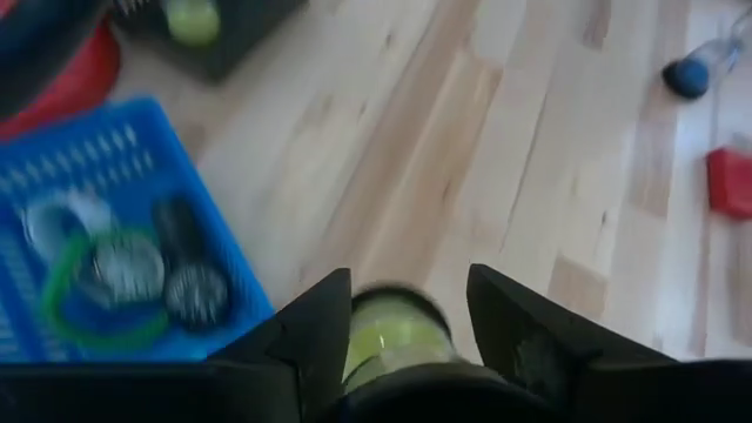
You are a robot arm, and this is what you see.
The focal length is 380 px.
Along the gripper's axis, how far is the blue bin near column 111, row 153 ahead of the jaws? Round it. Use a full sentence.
Along the gripper's pointing direction, the blue bin near column 111, row 153 lies ahead of the fingertips by 5 in.

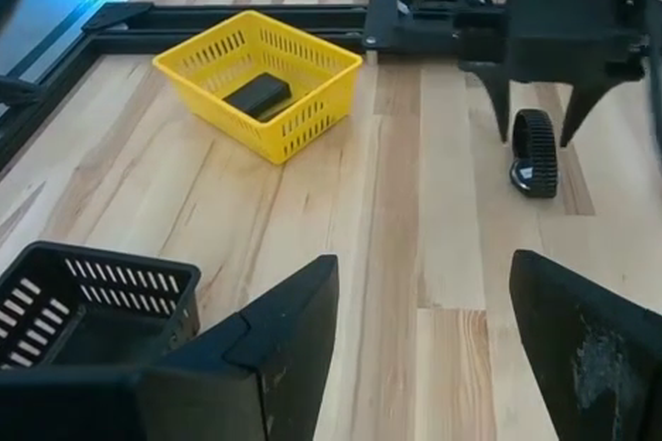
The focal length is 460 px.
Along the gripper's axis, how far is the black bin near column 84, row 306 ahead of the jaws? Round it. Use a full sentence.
Along the gripper's pointing direction, the black bin near column 84, row 306 lies ahead of the fingertips by 6 in.

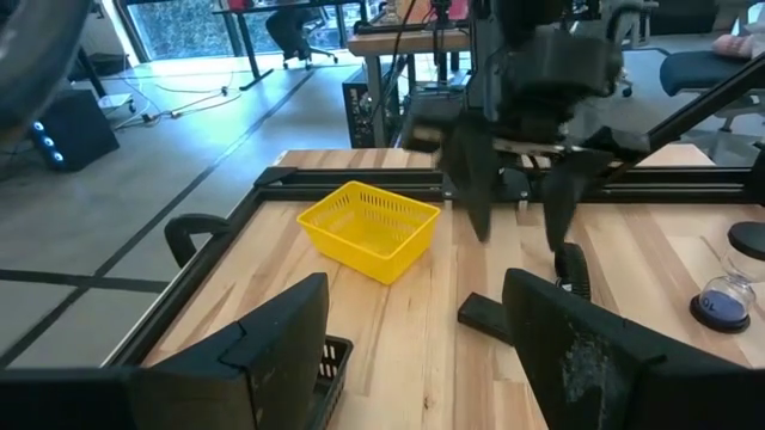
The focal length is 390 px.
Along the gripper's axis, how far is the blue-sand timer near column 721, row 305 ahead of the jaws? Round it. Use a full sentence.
Along the gripper's pointing direction, the blue-sand timer near column 721, row 305 lies ahead of the fingertips by 9 in.

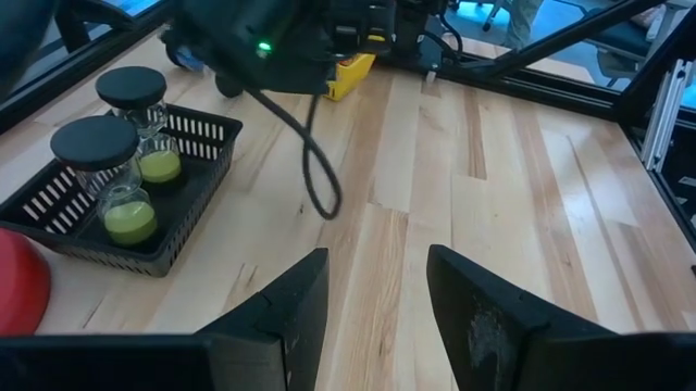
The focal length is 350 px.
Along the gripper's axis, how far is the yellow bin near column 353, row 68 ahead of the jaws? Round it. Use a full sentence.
Along the gripper's pointing direction, the yellow bin near column 353, row 68 lies ahead of the fingertips by 15 in.

